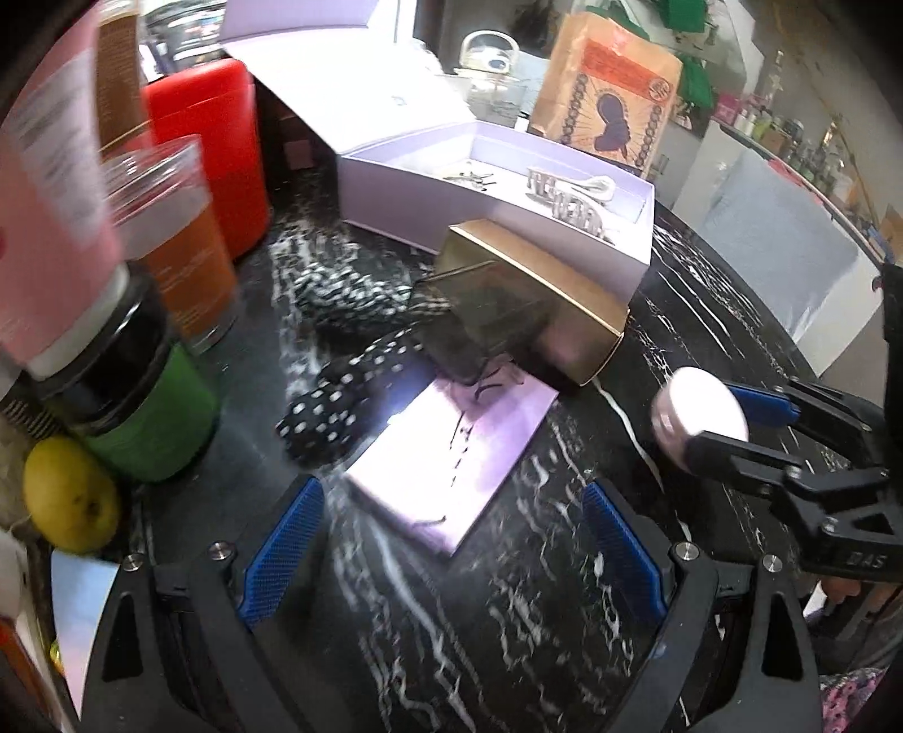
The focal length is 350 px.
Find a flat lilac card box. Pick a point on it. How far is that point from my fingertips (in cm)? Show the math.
Where the fingertips would meet: at (449, 472), depth ≈ 13.1 cm
Flat lilac card box: at (452, 451), depth ≈ 13.3 cm
Ahead = object depth - fingertip depth = 13.3 - 13.1 = 0.2 cm
Right of the fingertips ≈ 0.1 cm
Down from the fingertips ≈ -0.7 cm
Distance = √(ahead² + right² + down²) = √(0.2² + 0.1² + (-0.7)²) = 0.7 cm
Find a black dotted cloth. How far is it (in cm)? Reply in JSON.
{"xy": [333, 406], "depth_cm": 13.5}
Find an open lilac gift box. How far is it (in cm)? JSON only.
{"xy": [508, 226], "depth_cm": 19.1}
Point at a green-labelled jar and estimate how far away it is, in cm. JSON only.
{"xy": [153, 418], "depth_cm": 9.7}
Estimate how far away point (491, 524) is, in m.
0.134
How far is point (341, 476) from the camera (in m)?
0.138
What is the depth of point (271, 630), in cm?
9.5
